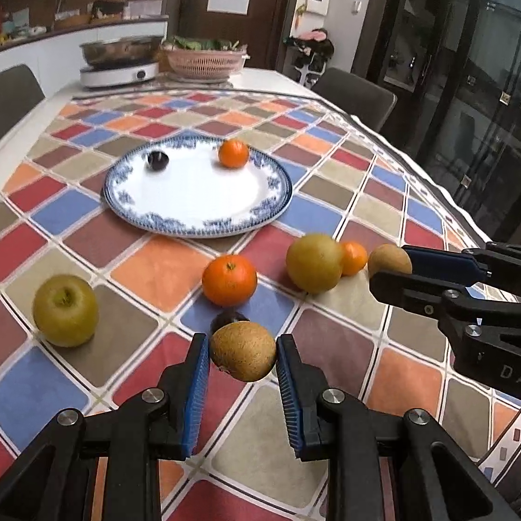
which one is shorter in length in real life, the green apple or the brown kiwi?
=> brown kiwi
Looking from the small orange seen at (233, 153) in the image, is the pink basket seen at (206, 59) up or down?
=> up
Would the small orange seen at (233, 153) turn out too wide for fingers spreading to 0.07 m?
=> no
depth check: moving the brown kiwi to the steel pot seen at (119, 52), does it go closer to the camera or farther from it?
=> farther
The brown kiwi is fixed in place; which horizontal direction should the steel pot seen at (119, 52) be shifted to reach it?
=> right
The checked cloth seen at (134, 275) doesn't move. Which direction in the frame, up or down, does the steel pot seen at (119, 52) have to travel to reach it?
=> down
If the robot picked up the brown kiwi and carried it over to the steel pot seen at (119, 52), would it move up or down in the image?
=> up
Which side of the image should the dark plum move toward to become horizontally centred?
=> right
